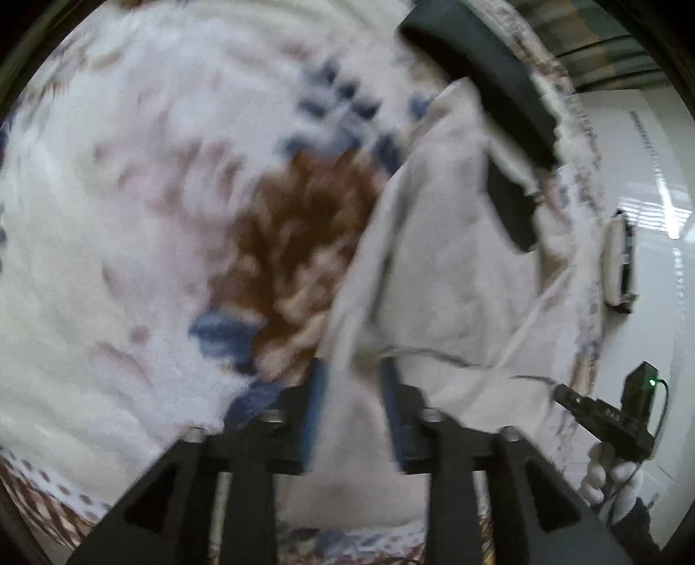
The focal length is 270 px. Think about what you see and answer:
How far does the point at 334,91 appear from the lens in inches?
5.93

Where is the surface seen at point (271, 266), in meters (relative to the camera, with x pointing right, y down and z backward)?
(-0.040, -0.015, -0.134)

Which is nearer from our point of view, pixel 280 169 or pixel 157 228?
pixel 157 228

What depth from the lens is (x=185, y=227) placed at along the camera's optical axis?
10.4 cm

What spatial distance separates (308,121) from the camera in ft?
0.47

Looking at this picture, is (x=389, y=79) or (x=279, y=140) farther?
(x=389, y=79)

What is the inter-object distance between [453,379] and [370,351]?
0.08 metres

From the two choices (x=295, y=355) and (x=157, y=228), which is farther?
(x=295, y=355)

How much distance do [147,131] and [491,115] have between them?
35.6 cm

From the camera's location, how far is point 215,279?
4.57 inches

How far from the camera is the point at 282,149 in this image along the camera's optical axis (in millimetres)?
134

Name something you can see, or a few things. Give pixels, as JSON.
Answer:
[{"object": "floral blanket", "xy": [109, 239]}]

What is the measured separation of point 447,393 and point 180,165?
221 millimetres

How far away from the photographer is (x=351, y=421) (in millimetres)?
144

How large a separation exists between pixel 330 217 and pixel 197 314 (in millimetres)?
90

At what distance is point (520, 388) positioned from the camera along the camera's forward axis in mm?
227

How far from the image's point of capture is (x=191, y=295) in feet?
0.35

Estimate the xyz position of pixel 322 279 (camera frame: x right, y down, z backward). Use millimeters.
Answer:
(-15, -9, -148)
